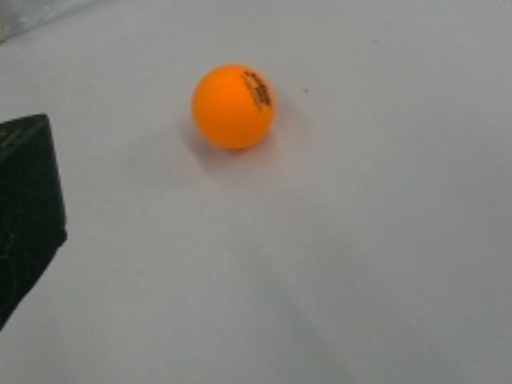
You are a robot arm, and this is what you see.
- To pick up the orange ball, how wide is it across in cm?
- 3.8 centimeters
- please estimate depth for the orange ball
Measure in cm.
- 22.0 centimeters
